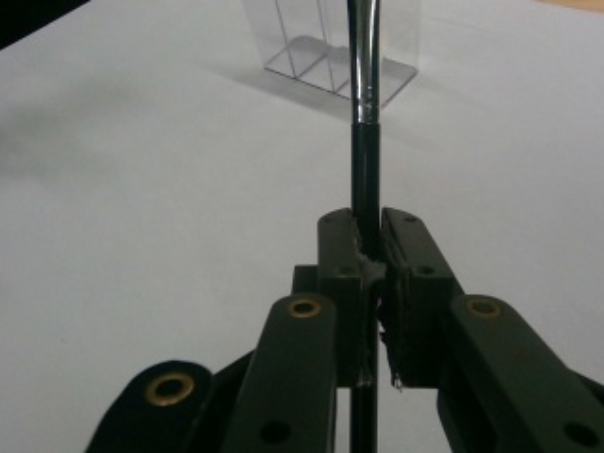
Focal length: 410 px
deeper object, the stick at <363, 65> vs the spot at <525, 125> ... The spot at <525, 125>
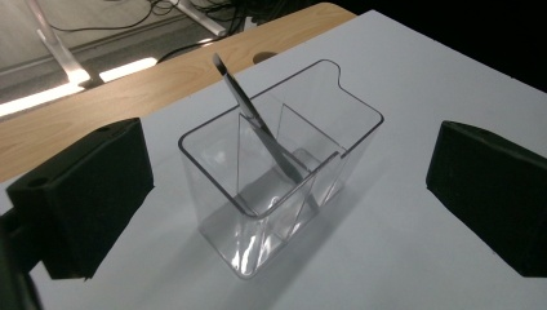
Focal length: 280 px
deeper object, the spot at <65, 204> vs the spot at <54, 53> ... The spot at <54, 53>
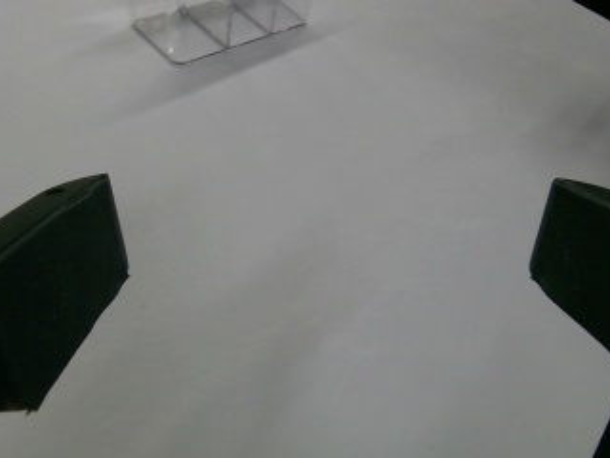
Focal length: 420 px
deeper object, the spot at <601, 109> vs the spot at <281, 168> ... The spot at <601, 109>
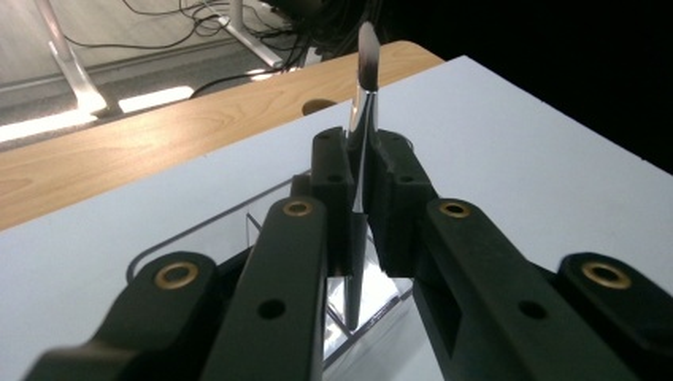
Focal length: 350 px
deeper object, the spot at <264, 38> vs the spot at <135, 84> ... The spot at <264, 38>
